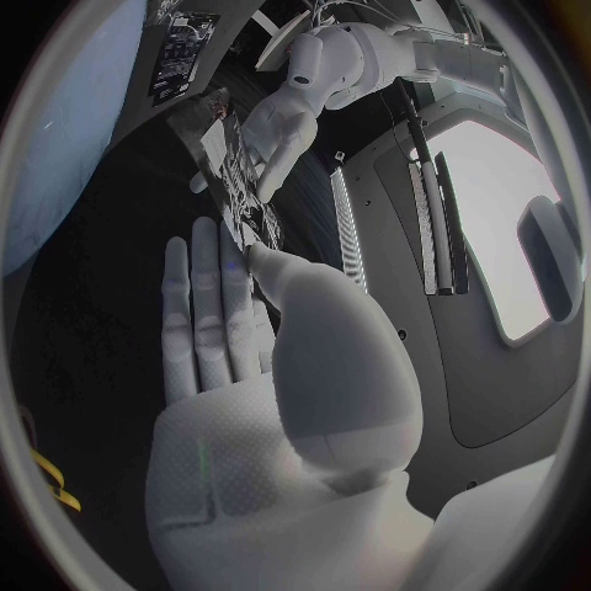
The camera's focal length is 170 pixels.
In this image, the depth of point [397, 166] is roughly 1.7 m.
The distance from the camera to point [331, 143] is 2.3 m.
The 3D distance between point [404, 228] and point [158, 278] comes to 1.9 m.
Between point [404, 228] and point [411, 288], the object deeper in the scene is point [404, 228].
In this image, the depth of point [317, 152] is roughly 2.4 m.
The picture puts point [158, 278] at a depth of 0.5 m.
